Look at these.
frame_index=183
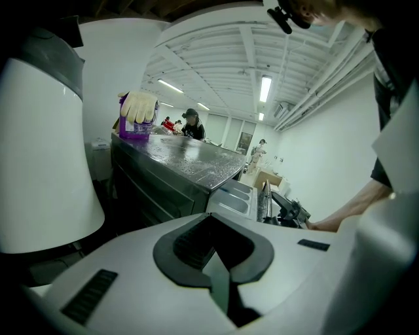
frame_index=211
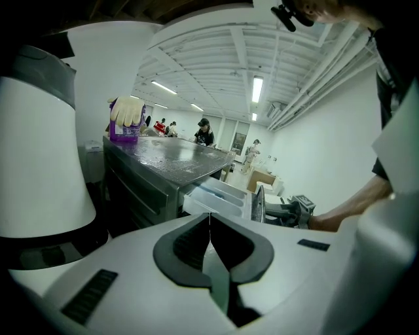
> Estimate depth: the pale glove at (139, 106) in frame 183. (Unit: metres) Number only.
0.3
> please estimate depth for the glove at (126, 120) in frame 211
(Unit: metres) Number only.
0.3
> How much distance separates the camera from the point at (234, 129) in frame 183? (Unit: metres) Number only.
4.5
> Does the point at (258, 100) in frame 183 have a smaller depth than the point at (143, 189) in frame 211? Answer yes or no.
No.
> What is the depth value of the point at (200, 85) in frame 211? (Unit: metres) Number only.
3.0
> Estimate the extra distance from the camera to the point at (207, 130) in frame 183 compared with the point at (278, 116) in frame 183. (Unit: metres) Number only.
1.7
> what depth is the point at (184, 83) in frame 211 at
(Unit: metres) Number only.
2.9
